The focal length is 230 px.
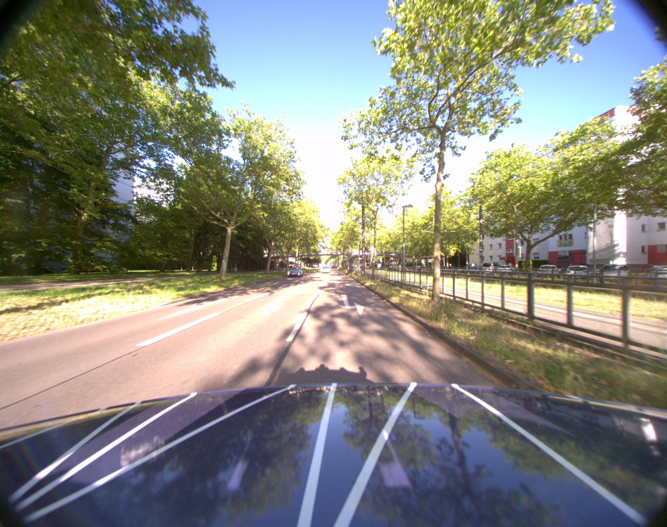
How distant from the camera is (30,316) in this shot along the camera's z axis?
705cm

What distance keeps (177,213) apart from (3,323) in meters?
19.9

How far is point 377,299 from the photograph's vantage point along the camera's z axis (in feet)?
35.8

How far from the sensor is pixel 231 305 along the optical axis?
10.4 m

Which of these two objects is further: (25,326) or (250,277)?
(250,277)

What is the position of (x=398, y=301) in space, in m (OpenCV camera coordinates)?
(2.39, 1.33, 8.85)

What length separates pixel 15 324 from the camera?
639 cm

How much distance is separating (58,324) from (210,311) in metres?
3.88

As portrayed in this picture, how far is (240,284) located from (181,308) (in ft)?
28.7

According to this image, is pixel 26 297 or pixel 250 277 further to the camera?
pixel 250 277

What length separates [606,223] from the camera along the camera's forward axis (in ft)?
101

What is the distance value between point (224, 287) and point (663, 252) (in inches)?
1950

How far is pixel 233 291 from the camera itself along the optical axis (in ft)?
52.2

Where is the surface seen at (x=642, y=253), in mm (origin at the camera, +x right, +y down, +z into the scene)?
(39595, -1652, 30124)

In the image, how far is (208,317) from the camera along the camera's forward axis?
318 inches

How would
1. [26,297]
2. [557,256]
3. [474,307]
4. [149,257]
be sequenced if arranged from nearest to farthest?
[474,307] < [26,297] < [149,257] < [557,256]

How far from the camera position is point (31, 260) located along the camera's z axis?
1548 centimetres

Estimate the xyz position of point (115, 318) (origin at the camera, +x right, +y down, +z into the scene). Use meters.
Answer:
(-7.28, 1.74, 7.79)

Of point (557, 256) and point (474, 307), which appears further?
point (557, 256)

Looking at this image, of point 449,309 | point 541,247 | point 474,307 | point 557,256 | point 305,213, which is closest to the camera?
point 474,307

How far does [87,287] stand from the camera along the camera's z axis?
12.9 m

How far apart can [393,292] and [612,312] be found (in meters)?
7.26

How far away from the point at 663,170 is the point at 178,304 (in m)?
26.4
